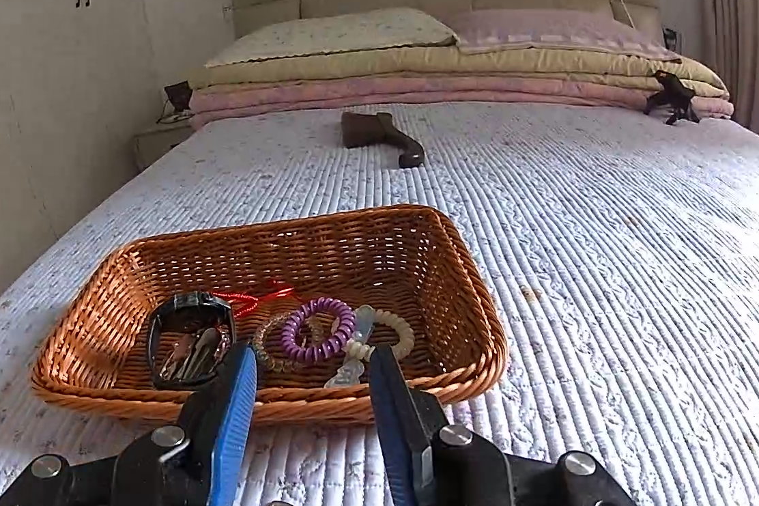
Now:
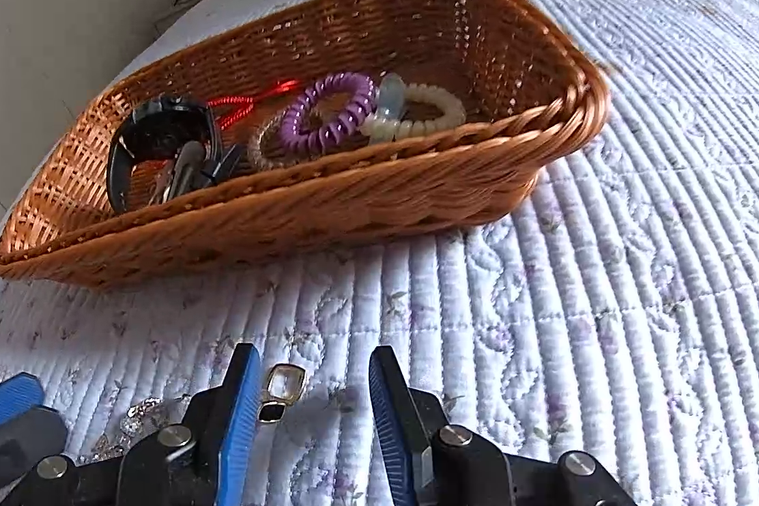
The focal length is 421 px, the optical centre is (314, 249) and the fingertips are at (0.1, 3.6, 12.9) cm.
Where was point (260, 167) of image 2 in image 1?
[267, 368]
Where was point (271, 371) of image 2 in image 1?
[269, 505]
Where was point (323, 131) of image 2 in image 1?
[316, 347]
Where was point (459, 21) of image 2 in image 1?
[420, 255]
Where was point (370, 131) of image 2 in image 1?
[348, 349]
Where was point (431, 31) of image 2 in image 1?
[397, 258]
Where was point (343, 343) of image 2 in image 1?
[319, 491]
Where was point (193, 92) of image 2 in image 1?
[202, 269]
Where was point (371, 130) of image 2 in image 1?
[349, 349]
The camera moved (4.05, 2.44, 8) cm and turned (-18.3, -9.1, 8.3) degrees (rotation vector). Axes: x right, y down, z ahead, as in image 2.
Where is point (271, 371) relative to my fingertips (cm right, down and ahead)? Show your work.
Match in image 1: (269, 505)
Lens distortion: significant, but it mostly cancels in the depth
Without the rotation = (269, 505) rotated by (18.3, 9.1, -8.3) degrees = (362, 345)
Parallax in x = 362 − 271 = 91 px
Pixels from centre = 362 − 314 = 48 px
Depth = (focal length × move right − pixels from centre × move ahead) / parallax = (421 × 4.05 − 48 × 8) / 91 = (1705.05 − 384) / 91 = 1321.05 / 91 = 14.5 cm
Right of the camera ≈ -1.5 cm
Down from the camera ≈ 4.4 cm
Offset = (right, down, depth) − fingertips = (-1.5, 4.4, 14.5) − (0.1, 3.6, 12.9) = (-1.6, 0.8, 1.6) cm
Between the fingers? maybe
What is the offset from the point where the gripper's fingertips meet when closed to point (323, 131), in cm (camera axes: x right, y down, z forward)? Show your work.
Match in image 1: (316, 347)
Lens distortion: too large to triangulate
Estimated depth ≈ 16.8 cm
Right of the camera = (x − centre x) × depth / focal length = (323 − 314) × 16.8 / 421 = 0.4 cm
Down from the camera = (y − centre y) × depth / focal length = (131 − 249) × 16.8 / 421 = -4.7 cm
Offset = (right, down, depth) − fingertips = (0.4, -4.7, 16.8) − (0.1, 3.6, 12.9) = (0.3, -8.3, 3.9) cm
Between the fingers? no
